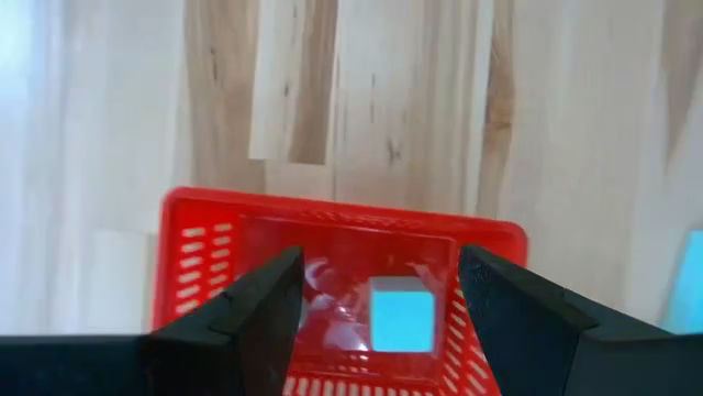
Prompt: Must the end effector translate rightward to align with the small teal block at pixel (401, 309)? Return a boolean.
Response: True

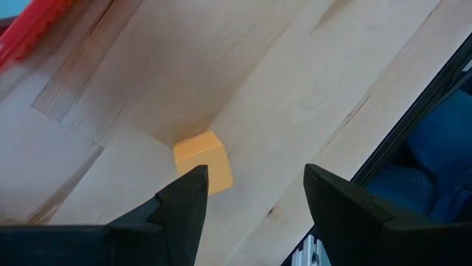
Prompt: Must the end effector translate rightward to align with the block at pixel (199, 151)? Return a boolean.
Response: False

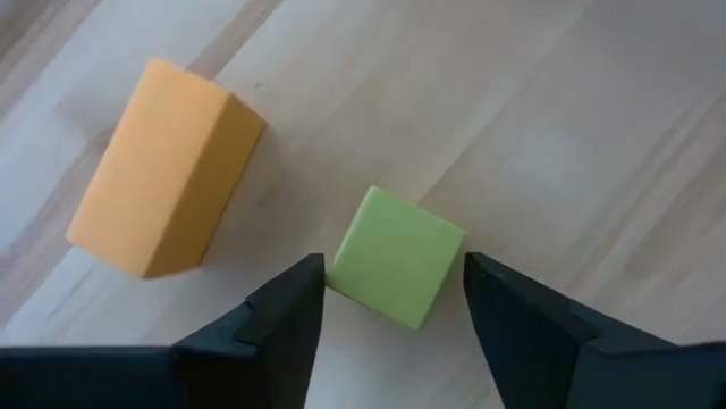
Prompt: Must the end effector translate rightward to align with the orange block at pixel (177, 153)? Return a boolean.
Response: False

